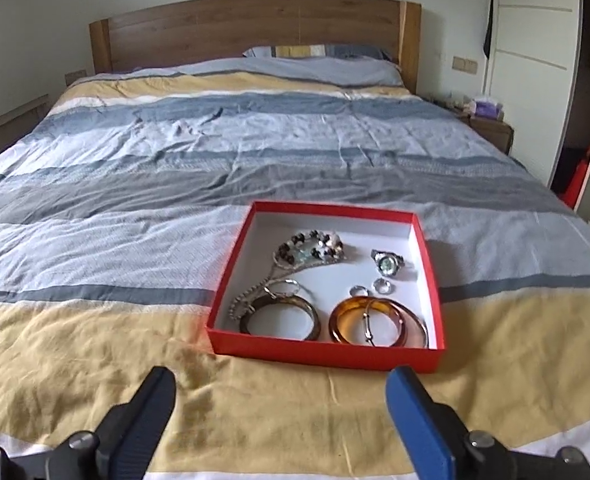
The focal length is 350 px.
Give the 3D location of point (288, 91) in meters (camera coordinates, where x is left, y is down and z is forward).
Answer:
(0.023, -0.603, 1.310)

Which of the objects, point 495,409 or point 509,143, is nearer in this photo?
point 495,409

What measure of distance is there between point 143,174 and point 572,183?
68.03 inches

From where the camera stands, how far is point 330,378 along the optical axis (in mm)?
272

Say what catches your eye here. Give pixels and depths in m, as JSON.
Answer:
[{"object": "red tray", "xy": [433, 304], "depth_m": 0.308}, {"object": "bed", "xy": [174, 214], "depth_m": 0.492}]

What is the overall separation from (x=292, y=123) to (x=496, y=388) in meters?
0.800

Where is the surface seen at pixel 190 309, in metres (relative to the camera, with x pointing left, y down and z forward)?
(0.105, 0.069, 0.332)

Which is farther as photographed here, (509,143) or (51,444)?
(509,143)

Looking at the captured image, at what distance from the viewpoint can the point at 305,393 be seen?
260 mm

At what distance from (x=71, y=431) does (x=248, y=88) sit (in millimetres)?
1372

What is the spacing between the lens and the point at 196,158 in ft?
2.255

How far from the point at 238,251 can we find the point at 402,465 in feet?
0.864

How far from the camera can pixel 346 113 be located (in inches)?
39.79

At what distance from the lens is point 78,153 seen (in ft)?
2.532

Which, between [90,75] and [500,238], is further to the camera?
[90,75]

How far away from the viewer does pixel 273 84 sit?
1365mm

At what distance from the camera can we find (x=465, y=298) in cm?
34.4

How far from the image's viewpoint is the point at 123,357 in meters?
0.275
